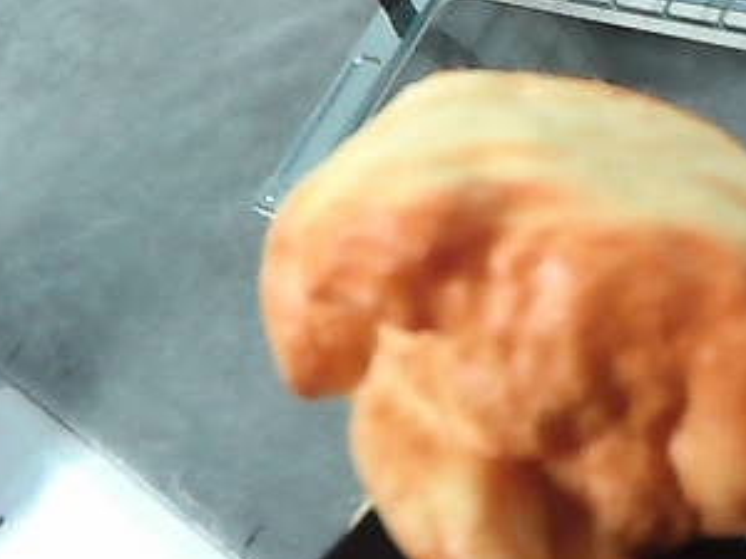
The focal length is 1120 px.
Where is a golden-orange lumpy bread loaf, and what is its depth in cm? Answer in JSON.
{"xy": [558, 289], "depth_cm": 8.0}
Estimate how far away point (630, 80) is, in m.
0.486
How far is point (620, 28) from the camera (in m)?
0.500
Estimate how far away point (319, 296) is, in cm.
8.5
